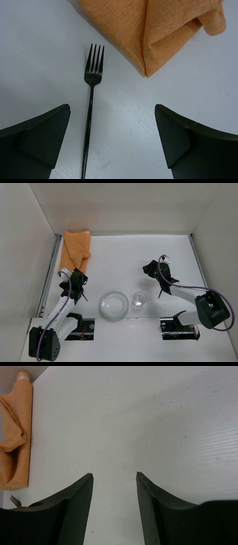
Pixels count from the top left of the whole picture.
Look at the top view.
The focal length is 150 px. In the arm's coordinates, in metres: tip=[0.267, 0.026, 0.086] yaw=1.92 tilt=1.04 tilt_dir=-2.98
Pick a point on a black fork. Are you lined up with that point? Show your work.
Black fork: pixel (91, 85)
Where the gripper would land if lowered vertically: (101, 108)
Offset right in the picture ≈ -0.016 m
Offset up in the picture ≈ 0.034 m
Picture right, in the arm's axes = (cos(yaw), sin(yaw)) = (cos(1.92), sin(1.92)) = (-0.342, 0.940)
Picture up, in the arm's axes = (-sin(yaw), cos(yaw)) = (-0.940, -0.342)
Move = offset right * picture right + offset up * picture up = -0.016 * (-0.342, 0.940) + 0.034 * (-0.940, -0.342) = (-0.026, -0.027) m
New position = tip + move = (0.267, 0.026) + (-0.026, -0.027) = (0.241, -0.001) m
Distance to move = sqrt((-0.026)^2 + (-0.027)^2) = 0.037 m
Lined up (within 0.02 m)? 0.037 >= 0.02, so no
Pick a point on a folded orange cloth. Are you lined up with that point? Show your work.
Folded orange cloth: pixel (156, 29)
Where the gripper would land if lowered vertically: (101, 108)
Offset right in the picture ≈ 0.069 m
Offset up in the picture ≈ 0.109 m
Picture right, in the arm's axes = (cos(yaw), sin(yaw)) = (cos(1.92), sin(1.92)) = (-0.342, 0.940)
Picture up, in the arm's axes = (-sin(yaw), cos(yaw)) = (-0.940, -0.342)
Move = offset right * picture right + offset up * picture up = 0.069 * (-0.342, 0.940) + 0.109 * (-0.940, -0.342) = (-0.126, 0.028) m
New position = tip + move = (0.267, 0.026) + (-0.126, 0.028) = (0.141, 0.054) m
Distance to move = sqrt((-0.126)^2 + 0.028^2) = 0.129 m
Lined up (within 0.02 m)? 0.129 >= 0.02, so no
